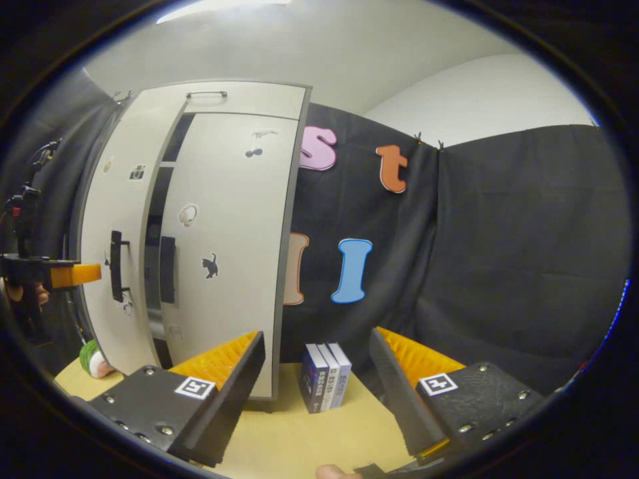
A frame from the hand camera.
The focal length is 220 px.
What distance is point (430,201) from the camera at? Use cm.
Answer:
Approx. 91.3 cm
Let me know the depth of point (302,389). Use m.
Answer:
Approx. 0.619 m
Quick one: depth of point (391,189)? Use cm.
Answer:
Approx. 89.1 cm
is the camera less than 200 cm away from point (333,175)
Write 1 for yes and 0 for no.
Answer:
1
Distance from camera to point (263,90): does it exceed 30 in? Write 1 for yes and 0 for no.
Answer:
0
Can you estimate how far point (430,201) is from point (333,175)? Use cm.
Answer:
Approx. 49.0 cm
